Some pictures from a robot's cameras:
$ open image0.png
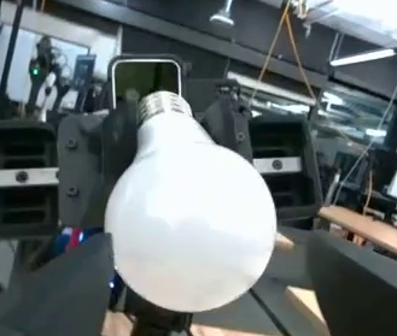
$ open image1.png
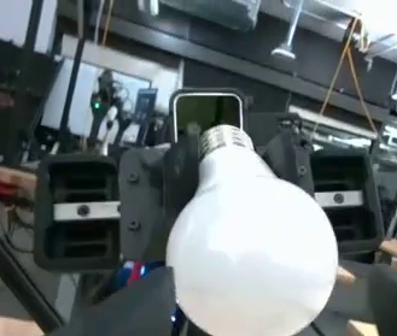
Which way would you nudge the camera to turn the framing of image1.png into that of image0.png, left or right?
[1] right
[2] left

1

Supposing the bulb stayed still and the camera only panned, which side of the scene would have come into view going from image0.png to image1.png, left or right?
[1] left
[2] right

1

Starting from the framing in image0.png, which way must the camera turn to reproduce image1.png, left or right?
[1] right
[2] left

2

